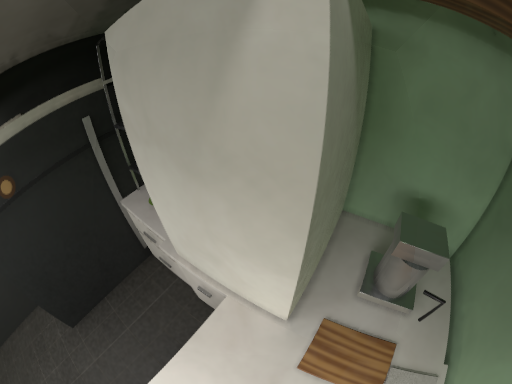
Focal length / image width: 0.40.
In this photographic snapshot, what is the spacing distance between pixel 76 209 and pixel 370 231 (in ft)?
7.989

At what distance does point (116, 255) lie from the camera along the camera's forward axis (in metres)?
1.848

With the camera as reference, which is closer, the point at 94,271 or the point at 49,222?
the point at 49,222

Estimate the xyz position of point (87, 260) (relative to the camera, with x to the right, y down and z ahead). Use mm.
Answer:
(-1704, 693, 1528)

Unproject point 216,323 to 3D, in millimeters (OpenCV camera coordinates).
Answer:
(-203, 675, 904)

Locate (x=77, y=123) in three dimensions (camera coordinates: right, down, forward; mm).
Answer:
(-1444, -554, 1172)

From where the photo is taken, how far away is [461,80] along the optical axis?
58.4cm

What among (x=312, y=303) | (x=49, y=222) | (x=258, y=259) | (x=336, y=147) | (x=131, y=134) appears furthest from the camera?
(x=49, y=222)

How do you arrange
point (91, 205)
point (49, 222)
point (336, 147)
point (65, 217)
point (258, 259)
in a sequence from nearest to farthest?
point (336, 147) → point (258, 259) → point (49, 222) → point (65, 217) → point (91, 205)

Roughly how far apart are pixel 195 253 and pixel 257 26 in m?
1.019

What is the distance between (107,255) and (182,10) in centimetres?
228.9

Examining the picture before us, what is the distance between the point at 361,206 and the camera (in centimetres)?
140.6

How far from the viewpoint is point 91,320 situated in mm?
1493

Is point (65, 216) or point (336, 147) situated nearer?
point (336, 147)

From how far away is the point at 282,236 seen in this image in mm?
531

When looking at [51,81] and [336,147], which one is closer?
[336,147]

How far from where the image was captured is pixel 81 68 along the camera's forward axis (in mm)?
1435

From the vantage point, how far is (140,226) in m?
1.742

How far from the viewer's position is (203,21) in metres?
0.302

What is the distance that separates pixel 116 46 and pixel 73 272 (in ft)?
6.816

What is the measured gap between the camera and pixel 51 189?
1.106m

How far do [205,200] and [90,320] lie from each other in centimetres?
238.4

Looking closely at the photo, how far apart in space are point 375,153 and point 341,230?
0.579m
